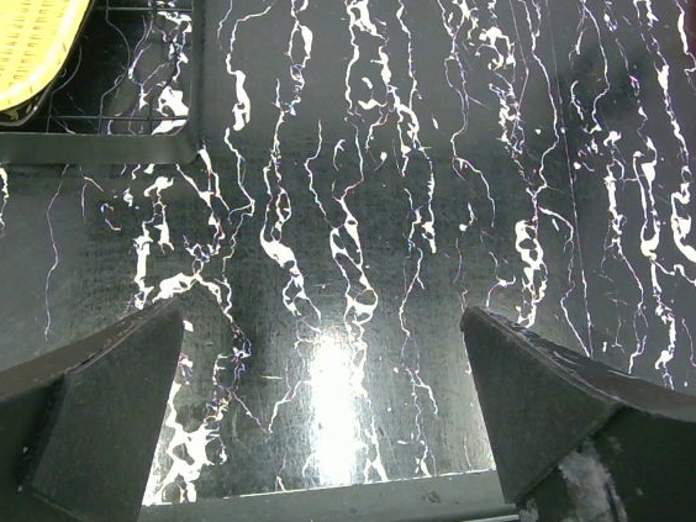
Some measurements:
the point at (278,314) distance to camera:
36.4 centimeters.
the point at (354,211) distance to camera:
39.2 centimeters.
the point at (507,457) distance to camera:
11.9 centimeters.
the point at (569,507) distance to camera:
9.1 centimeters.
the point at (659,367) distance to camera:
43.5 centimeters.
